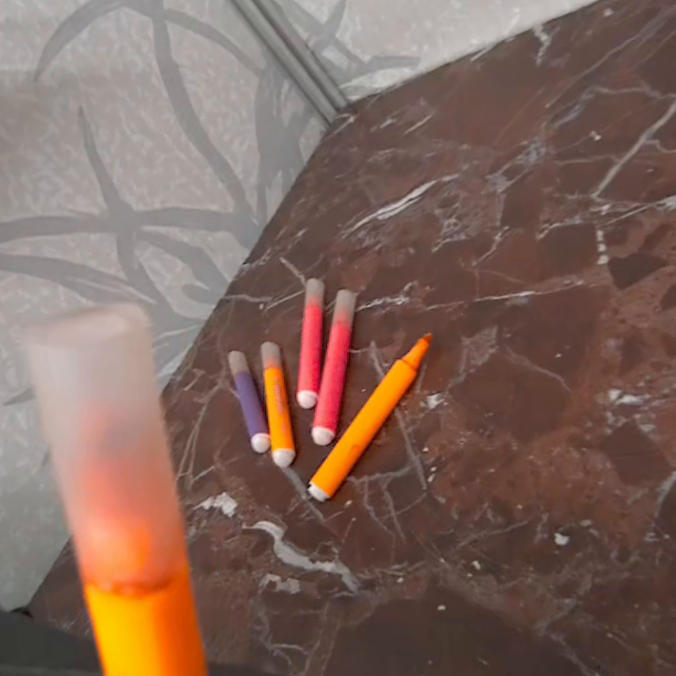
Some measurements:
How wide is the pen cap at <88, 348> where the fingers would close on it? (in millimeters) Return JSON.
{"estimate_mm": 15}
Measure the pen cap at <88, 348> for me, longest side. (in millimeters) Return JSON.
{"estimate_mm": 37}
